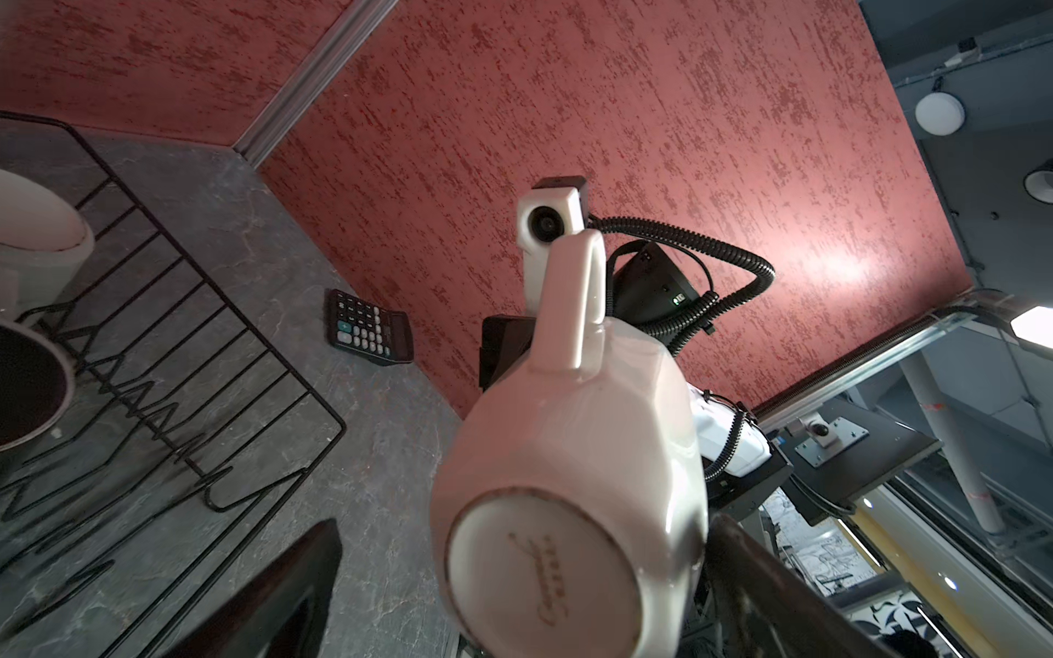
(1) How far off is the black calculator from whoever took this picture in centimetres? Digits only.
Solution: 63.4
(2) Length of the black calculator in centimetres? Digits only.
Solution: 15.1
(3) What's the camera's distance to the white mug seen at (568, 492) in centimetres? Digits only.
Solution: 7.8
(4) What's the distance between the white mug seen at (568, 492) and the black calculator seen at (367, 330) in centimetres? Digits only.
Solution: 62.0
